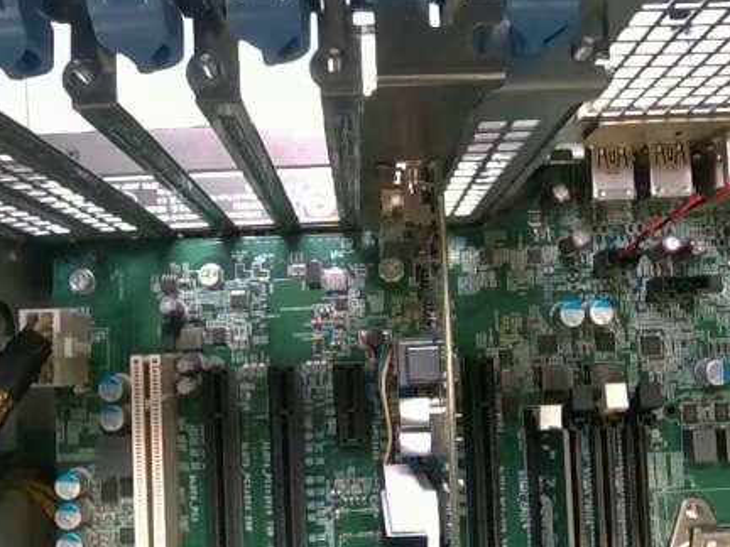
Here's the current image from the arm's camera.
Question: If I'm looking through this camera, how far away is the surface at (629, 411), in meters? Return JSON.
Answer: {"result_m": 0.204}

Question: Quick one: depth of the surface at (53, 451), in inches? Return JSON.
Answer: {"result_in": 8.3}

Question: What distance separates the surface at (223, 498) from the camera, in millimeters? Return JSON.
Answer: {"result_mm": 207}

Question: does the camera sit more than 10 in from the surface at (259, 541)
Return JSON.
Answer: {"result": false}

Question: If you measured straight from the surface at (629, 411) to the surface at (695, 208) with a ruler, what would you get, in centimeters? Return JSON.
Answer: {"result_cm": 6.8}

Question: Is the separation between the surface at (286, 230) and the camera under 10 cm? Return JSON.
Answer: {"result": false}

